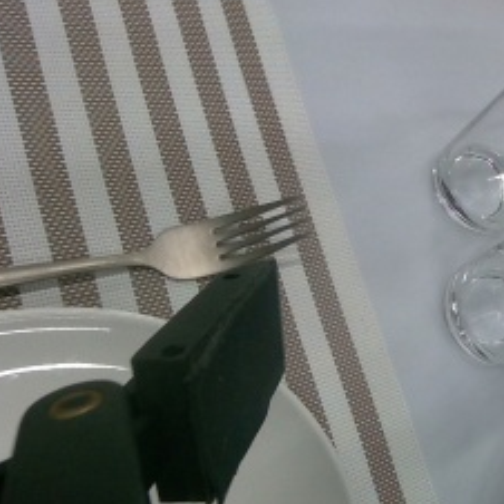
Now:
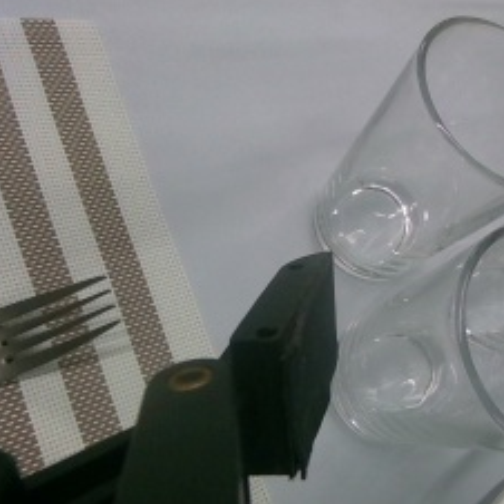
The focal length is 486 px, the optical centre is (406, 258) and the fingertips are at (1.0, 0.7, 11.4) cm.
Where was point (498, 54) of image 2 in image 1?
out of view
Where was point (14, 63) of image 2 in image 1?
[215, 29]
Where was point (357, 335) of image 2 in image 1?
[465, 273]
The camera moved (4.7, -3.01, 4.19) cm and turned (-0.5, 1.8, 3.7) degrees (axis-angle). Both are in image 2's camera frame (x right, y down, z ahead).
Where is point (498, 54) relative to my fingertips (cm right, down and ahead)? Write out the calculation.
Same point in image 1: out of view, so can't triangulate
Estimated depth: about 17.1 cm
Right of the camera = (x - centre x) * depth / focal length = (498 - 406) * 17.1 / 486 = 3.2 cm
Down from the camera = (y - centre y) * depth / focal length = (54 - 258) * 17.1 / 486 = -7.2 cm
Offset = (right, down, depth) - fingertips = (3.2, -7.2, 17.1) - (1.0, 0.7, 11.4) = (2.2, -7.9, 5.7) cm
Between the fingers? no
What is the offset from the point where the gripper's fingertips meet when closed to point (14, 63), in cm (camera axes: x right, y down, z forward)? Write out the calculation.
Same point in image 1: (215, 29)
Lens distortion: small
Corrected for the turn = (215, 29) rotated by (0.5, -1.8, -3.7) degrees = (181, 34)
Shift in x = 181 - 14 = 167 px
Pixels from centre = 181 - 406 = -225 px
Depth = (focal length * move right - pixels from centre * move ahead) / shift = (486 * 4.7 - (-225) * 4.19) / 167 = (2284.2 - (-942.75)) / 167 = 3226.95 / 167 = 19.3 cm
Right of the camera: about -15.8 cm
Down from the camera: about -7.9 cm
Offset = (right, down, depth) - fingertips = (-15.8, -7.9, 19.3) - (1.0, 0.7, 11.4) = (-16.8, -8.6, 7.9) cm
Between the fingers? no
